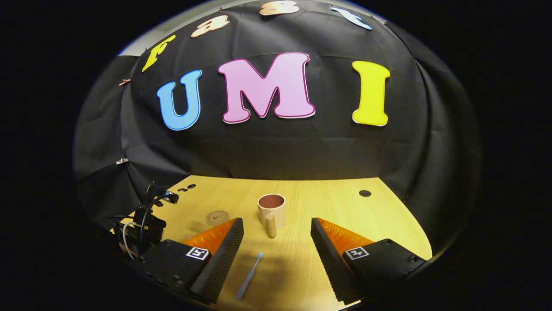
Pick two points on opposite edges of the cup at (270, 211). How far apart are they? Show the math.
Physical span ≈ 7.0 cm
Edge pixels: (258, 212), (285, 210)
Apparent span = √((285 - 258)² + (212 - 210)²) = 27 px
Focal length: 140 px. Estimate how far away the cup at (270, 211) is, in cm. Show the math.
Distance = focal length · physical span / apparent span = 140 · 7.0 / 27 = 36.3 cm
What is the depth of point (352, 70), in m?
0.370
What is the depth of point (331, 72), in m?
0.397
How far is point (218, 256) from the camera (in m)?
0.065
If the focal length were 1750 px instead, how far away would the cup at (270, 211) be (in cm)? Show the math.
Distance = focal length · physical span / apparent span = 1750 · 7.0 / 27 = 453.7 cm
